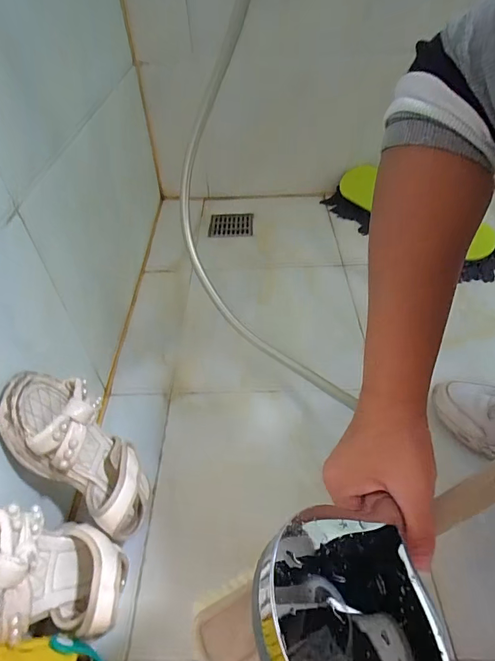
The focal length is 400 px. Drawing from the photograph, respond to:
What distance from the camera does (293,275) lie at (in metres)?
0.779

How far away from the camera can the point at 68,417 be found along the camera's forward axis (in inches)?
14.05

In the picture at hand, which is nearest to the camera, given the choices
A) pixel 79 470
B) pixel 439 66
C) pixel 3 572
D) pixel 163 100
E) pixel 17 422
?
pixel 439 66

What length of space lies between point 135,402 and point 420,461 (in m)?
0.425

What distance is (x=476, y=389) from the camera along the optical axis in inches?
20.12

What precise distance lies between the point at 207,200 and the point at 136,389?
571mm

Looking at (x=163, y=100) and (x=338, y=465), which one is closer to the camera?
(x=338, y=465)

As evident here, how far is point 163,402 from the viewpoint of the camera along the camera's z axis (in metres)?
0.569

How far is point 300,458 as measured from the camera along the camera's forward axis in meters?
0.506

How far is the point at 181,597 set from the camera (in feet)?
1.339

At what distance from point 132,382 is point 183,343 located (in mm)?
99

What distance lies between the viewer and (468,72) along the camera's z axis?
0.692 feet

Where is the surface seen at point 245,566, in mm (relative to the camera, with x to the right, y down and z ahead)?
(-3, 259, 434)

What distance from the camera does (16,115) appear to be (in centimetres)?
37.9

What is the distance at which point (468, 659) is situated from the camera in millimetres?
356

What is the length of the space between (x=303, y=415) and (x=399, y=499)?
29.9 cm

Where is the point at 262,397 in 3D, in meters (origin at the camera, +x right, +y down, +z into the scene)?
(0.021, 0.096, 0.569)

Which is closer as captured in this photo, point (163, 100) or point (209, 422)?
point (209, 422)

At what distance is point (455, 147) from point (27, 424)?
0.379 metres

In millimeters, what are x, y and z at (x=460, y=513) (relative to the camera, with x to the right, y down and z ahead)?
(144, 123, 267)

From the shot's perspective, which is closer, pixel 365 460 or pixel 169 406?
pixel 365 460

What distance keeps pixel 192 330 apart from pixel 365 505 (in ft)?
1.409

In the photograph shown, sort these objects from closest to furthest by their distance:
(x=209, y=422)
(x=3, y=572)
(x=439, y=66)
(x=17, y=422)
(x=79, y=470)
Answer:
1. (x=439, y=66)
2. (x=3, y=572)
3. (x=17, y=422)
4. (x=79, y=470)
5. (x=209, y=422)
